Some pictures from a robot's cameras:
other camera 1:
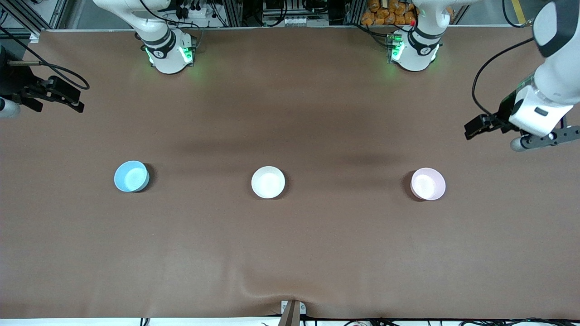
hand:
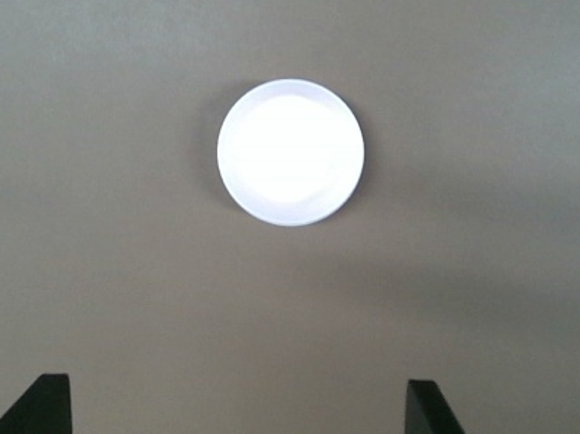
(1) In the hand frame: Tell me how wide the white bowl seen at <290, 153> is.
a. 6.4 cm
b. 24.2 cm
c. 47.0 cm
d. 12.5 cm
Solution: d
